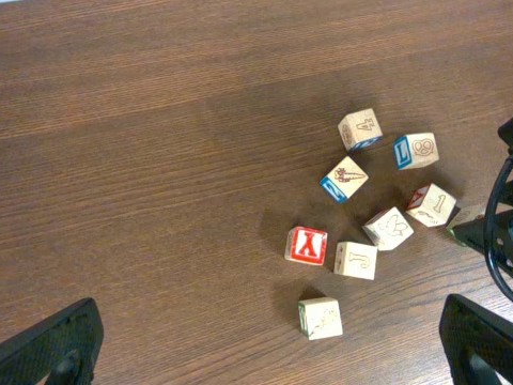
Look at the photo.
Is the blue-marked cube at x=416, y=151 positioned less than 49 centimetres from the arm's fingertips?
Answer: yes
left or right for the red-faced cube at x=307, y=240
Answer: right
how far till the fingertips are even with the red-faced cube at x=307, y=240
Answer: ~19.3 centimetres
